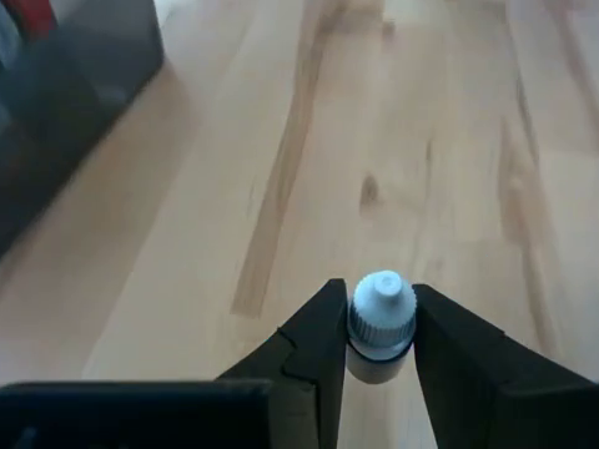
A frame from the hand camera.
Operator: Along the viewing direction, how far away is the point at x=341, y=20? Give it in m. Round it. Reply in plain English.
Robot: The point at x=341, y=20 appears at a camera distance of 0.28m.
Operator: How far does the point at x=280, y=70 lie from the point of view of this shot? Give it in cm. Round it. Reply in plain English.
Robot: From the lens, the point at x=280, y=70 is about 25cm away.
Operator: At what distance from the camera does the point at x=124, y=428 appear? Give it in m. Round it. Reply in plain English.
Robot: The estimated depth of the point at x=124, y=428 from the camera is 0.04m.
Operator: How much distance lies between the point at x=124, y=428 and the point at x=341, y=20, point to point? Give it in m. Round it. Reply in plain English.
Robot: The vector from the point at x=124, y=428 to the point at x=341, y=20 has a length of 0.29m.
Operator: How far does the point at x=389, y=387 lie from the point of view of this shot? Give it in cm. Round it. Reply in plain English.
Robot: The distance from the camera to the point at x=389, y=387 is 14cm.
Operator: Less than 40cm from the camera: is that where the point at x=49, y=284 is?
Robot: Yes.
